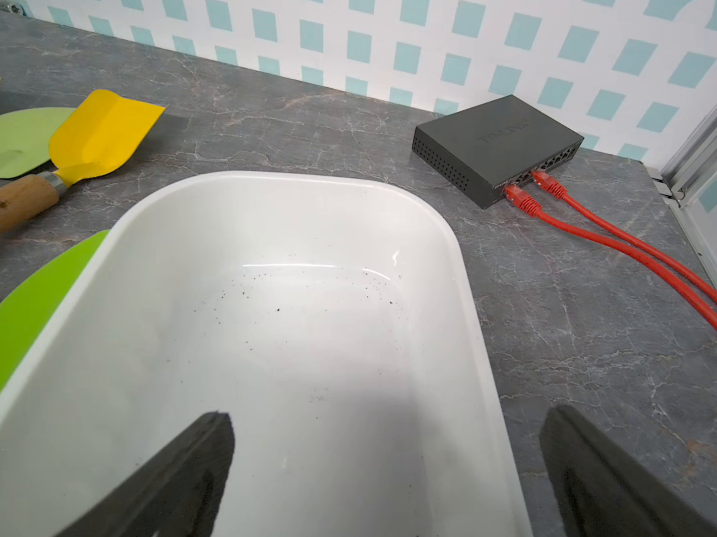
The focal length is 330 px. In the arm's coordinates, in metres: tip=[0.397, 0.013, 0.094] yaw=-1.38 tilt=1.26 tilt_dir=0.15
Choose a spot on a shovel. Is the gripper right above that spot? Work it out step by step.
Shovel: at (94, 141)
Going straight down, the gripper lands at: (364, 500)
Offset right in the picture ≈ -0.239 m
Offset up in the picture ≈ 0.219 m
Picture right, in the arm's axes = (cos(yaw), sin(yaw)) = (cos(-1.38), sin(-1.38)) = (0.190, -0.982)
Picture up, in the arm's axes = (-sin(yaw), cos(yaw)) = (0.982, 0.190)
Move = offset right · picture right + offset up · picture up = -0.239 · (0.190, -0.982) + 0.219 · (0.982, 0.190) = (0.170, 0.276) m
Goal = tip + move = (0.397, 0.013) + (0.170, 0.276) = (0.567, 0.289) m
Length of the move = √(0.170² + 0.276²) = 0.324 m
Lined up (within 0.02 m)? 0.324 ≥ 0.02, so no
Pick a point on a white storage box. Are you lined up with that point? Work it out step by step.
White storage box: at (270, 298)
Going straight down, the gripper lands at: (364, 500)
Offset right in the picture ≈ -0.065 m
Offset up in the picture ≈ 0.095 m
Picture right, in the arm's axes = (cos(yaw), sin(yaw)) = (cos(-1.38), sin(-1.38)) = (0.190, -0.982)
Picture up, in the arm's axes = (-sin(yaw), cos(yaw)) = (0.982, 0.190)
Move = offset right · picture right + offset up · picture up = -0.065 · (0.190, -0.982) + 0.095 · (0.982, 0.190) = (0.081, 0.082) m
Goal = tip + move = (0.397, 0.013) + (0.081, 0.082) = (0.478, 0.095) m
Length of the move = √(0.081² + 0.082²) = 0.115 m
Lined up (within 0.02 m)? 0.115 ≥ 0.02, so no
